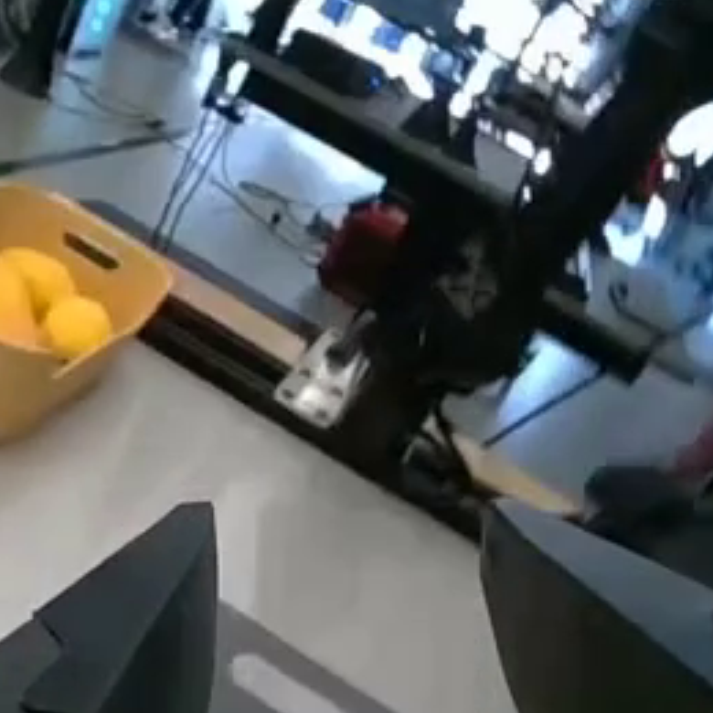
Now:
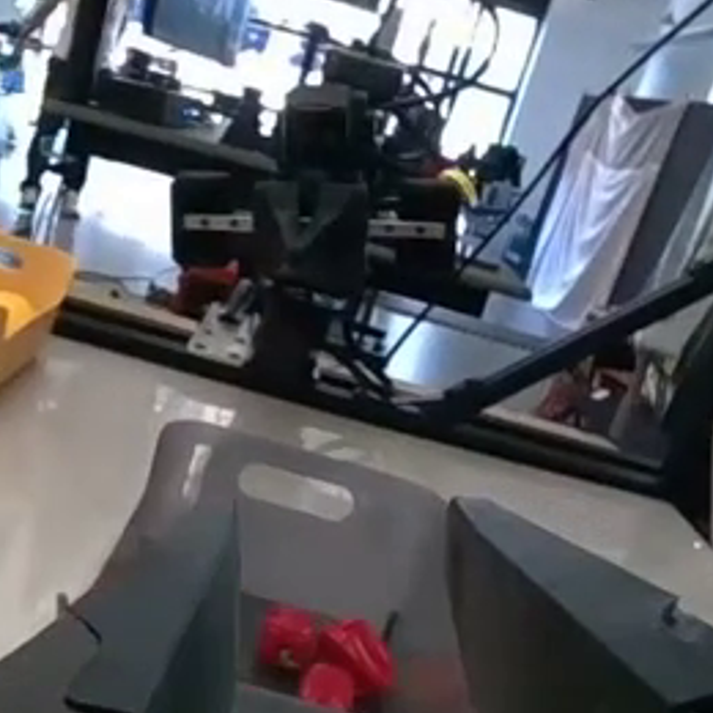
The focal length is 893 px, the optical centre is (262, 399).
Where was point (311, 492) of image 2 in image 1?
[313, 701]
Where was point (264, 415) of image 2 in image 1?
[334, 492]
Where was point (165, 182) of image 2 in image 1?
[334, 149]
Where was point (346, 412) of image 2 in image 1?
[425, 506]
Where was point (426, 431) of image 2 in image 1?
hidden
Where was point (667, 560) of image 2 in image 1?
out of view
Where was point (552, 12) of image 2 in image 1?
out of view
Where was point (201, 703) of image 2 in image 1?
on the gripper
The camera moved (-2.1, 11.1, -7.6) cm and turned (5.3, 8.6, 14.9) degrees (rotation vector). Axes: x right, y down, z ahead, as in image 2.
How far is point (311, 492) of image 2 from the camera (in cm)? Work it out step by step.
Same point in image 1: (313, 701)
Lens distortion: small
Without the rotation = (313, 701) rotated by (-5.3, -8.6, -14.9) degrees = (269, 787)
Disparity in y = 787 - 492 = 295 px
Pixels from centre = 787 - 399 = 388 px
Depth = (focal length × move down - pixels from centre × move ahead) / disparity = (893 × 11.1 - 388 × (-7.6)) / 295 = (9912.3 - (-2948.8)) / 295 = 12861.1 / 295 = 43.6 cm
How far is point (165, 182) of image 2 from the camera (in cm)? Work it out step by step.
Same point in image 1: (334, 149)
Lens distortion: small
Without the rotation = (334, 149) rotated by (-5.3, -8.6, -14.9) degrees = (146, 242)
Disparity in y = 242 - 182 = 60 px
Pixels from centre = 242 - 399 = -157 px
Depth = (focal length × move down - pixels from centre × move ahead) / disparity = (893 × 11.1 - (-157) × (-7.6)) / 60 = (9912.3 - 1193.2) / 60 = 8719.1 / 60 = 145.3 cm
